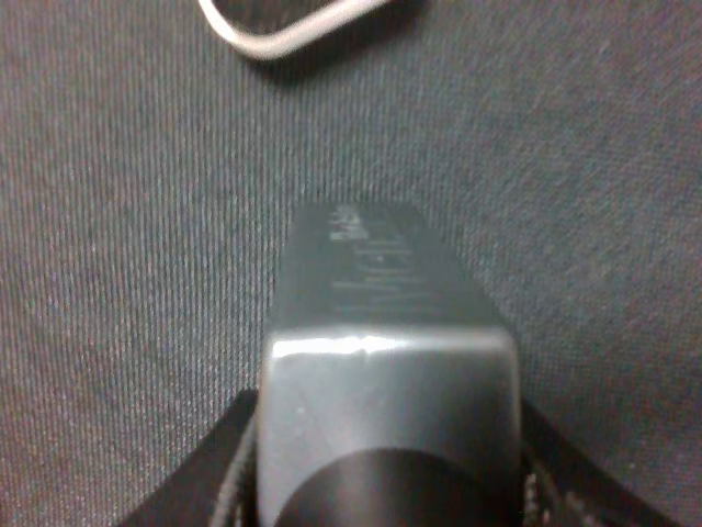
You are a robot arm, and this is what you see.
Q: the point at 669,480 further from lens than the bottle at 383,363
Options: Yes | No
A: Yes
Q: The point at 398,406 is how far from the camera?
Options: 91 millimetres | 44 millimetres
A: 91 millimetres
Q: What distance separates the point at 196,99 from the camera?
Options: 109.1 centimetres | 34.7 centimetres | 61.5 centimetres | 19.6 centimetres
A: 19.6 centimetres
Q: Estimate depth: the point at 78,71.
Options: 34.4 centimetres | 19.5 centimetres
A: 19.5 centimetres
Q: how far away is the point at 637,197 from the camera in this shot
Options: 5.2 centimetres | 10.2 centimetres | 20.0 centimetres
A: 20.0 centimetres
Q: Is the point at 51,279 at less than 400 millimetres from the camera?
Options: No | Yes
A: Yes
